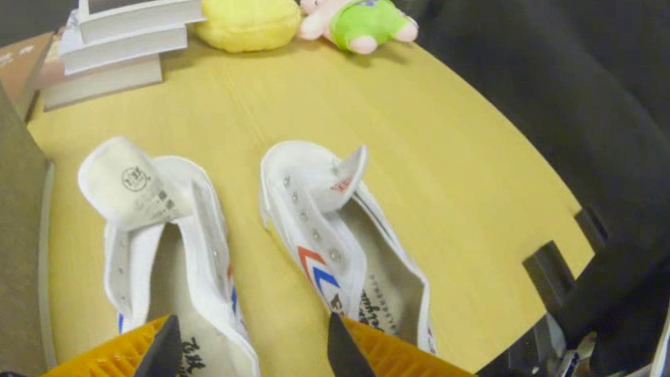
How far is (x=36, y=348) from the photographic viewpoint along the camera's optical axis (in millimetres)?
126

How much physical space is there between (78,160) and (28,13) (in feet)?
2.088

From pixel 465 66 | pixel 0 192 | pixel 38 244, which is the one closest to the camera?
pixel 0 192

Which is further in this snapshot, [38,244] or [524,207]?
[524,207]

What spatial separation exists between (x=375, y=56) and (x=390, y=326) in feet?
1.583

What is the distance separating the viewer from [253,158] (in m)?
0.315

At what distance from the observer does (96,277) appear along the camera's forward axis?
199 mm

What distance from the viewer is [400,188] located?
32.9 centimetres

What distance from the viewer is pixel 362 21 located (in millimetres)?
455

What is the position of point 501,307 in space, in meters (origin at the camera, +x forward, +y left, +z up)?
(0.264, -0.165, -0.124)

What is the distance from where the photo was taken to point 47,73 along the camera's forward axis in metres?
0.279

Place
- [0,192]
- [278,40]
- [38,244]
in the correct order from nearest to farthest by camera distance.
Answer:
[0,192] → [38,244] → [278,40]

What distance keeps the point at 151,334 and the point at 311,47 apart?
52.0 cm

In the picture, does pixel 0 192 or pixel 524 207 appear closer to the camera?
pixel 0 192

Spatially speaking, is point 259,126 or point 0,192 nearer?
point 0,192

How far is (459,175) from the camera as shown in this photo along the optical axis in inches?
14.27

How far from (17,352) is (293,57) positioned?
1.721ft

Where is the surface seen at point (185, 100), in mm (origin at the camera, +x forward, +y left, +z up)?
(356, 177, 127)

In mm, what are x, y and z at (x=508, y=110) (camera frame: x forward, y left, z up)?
(859, -536, 264)

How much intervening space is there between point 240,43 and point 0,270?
43.7cm

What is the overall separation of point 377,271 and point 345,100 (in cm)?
27.0

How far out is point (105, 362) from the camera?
0.078 meters

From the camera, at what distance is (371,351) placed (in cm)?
11.1
